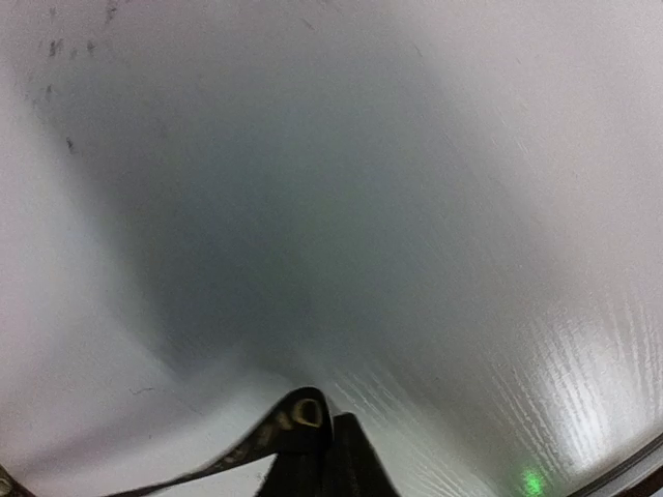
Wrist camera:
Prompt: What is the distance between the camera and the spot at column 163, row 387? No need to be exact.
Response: It's about 0.12 m away.

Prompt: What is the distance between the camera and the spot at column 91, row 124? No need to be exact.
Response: It's about 0.09 m away.

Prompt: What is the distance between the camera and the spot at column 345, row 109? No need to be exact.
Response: It's about 0.08 m away.

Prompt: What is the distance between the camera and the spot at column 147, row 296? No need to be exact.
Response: It's about 0.11 m away.

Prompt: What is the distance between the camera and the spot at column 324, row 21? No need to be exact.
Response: It's about 0.07 m away.

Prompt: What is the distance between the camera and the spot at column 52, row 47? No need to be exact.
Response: It's about 0.08 m away.

